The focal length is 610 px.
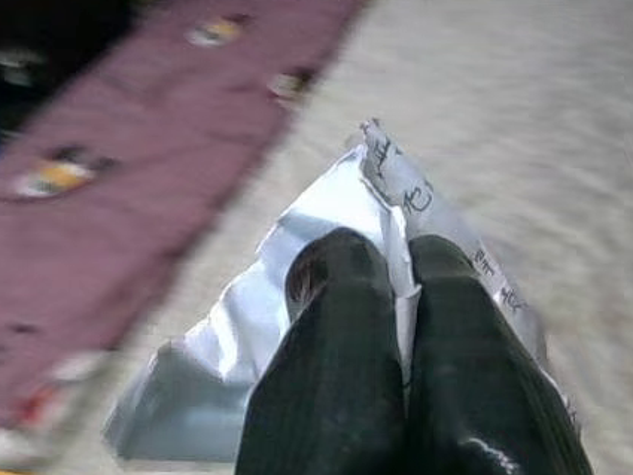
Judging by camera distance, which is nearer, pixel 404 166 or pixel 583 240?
pixel 404 166

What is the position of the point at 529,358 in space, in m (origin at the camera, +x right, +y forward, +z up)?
(0.024, 0.067, -0.013)

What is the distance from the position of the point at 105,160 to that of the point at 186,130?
115 millimetres

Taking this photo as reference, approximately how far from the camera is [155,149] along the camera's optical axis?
0.814m

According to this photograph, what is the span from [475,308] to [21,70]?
127.3 cm

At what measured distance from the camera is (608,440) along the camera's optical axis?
0.430 meters

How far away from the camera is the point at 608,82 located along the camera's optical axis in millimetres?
828

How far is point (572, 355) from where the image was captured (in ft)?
1.610

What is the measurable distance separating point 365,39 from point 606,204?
55.7 centimetres

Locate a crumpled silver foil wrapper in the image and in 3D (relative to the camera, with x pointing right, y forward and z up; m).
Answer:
[204,375], at (-0.020, 0.109, -0.025)

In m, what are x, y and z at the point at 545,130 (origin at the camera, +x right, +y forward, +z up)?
(0.291, 0.760, 0.136)

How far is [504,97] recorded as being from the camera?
831 mm

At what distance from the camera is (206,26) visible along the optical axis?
1.096m

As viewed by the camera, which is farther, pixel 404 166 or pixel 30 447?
pixel 30 447

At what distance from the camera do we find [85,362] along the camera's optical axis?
0.530 meters

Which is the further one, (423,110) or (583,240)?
(423,110)

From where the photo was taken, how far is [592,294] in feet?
1.767

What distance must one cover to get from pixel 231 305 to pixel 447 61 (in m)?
0.895
